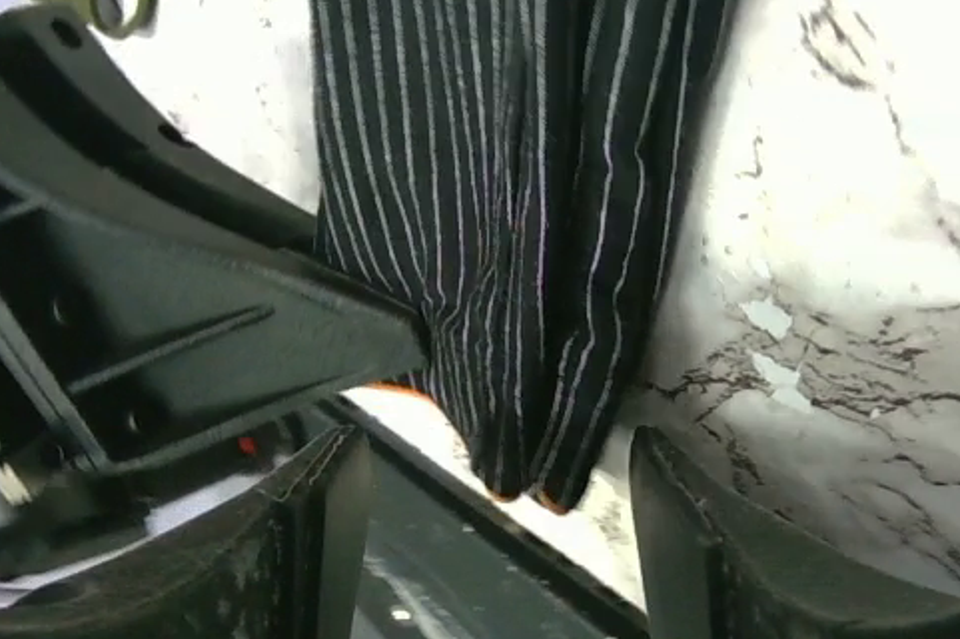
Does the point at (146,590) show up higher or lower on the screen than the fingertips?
Lower.
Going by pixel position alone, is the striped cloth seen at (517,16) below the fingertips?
No.
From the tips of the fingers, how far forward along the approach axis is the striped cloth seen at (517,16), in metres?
About 0.034 metres.
